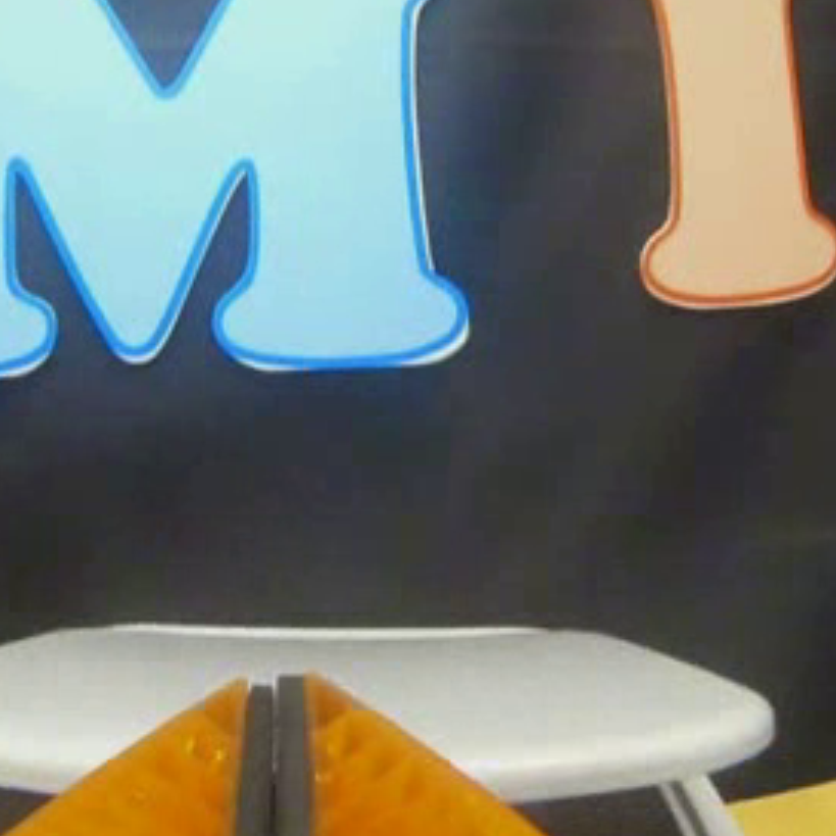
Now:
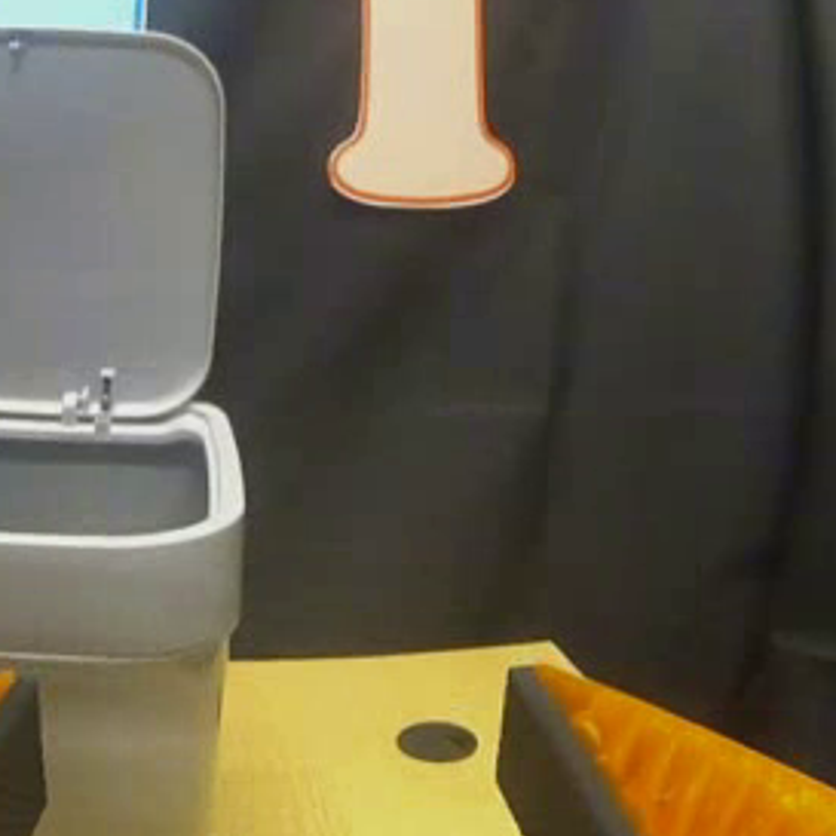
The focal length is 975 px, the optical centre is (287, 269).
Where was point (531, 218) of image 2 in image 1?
out of view
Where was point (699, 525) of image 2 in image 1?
out of view
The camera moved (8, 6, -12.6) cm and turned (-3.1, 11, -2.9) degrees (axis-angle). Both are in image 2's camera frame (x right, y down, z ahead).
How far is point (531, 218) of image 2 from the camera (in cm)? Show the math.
Same point in image 1: out of view, so can't triangulate
Estimated depth ≈ 78.7 cm
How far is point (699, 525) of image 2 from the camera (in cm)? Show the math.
Same point in image 1: out of view, so can't triangulate
Estimated depth ≈ 81.2 cm
